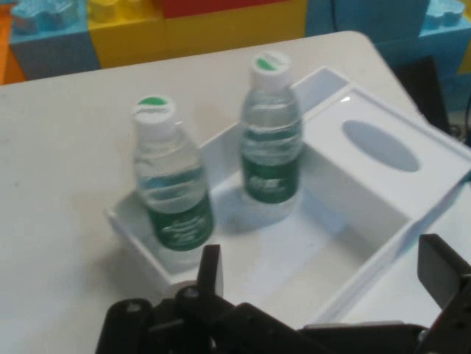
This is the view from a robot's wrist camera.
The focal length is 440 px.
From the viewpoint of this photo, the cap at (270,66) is 35cm away.
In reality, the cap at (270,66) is 3cm wide.
